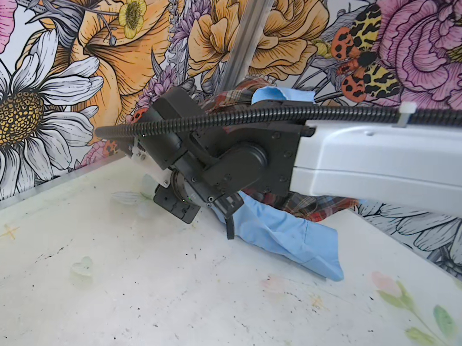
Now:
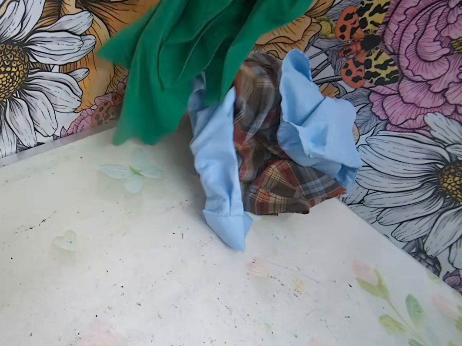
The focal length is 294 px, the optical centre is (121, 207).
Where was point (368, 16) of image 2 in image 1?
[361, 35]
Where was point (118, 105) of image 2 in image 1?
[127, 135]
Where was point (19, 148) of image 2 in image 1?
[37, 182]
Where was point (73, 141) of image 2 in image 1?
[86, 172]
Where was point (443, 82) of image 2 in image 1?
[444, 90]
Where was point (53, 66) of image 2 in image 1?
[66, 106]
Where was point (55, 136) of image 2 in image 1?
[69, 169]
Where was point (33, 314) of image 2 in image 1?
[54, 338]
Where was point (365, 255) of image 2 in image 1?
[385, 267]
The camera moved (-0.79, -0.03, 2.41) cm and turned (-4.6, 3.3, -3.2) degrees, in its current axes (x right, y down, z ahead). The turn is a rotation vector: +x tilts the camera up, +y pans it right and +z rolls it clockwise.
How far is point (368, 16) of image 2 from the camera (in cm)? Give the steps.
Match in image 1: (361, 35)
Lens distortion: small, but non-square pixels can throw off triangulation
Depth by eye ≈ 52.5 cm
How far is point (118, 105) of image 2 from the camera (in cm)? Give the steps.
Match in image 1: (127, 135)
Lens distortion: small, but non-square pixels can throw off triangulation
Depth by eye ≈ 62.4 cm
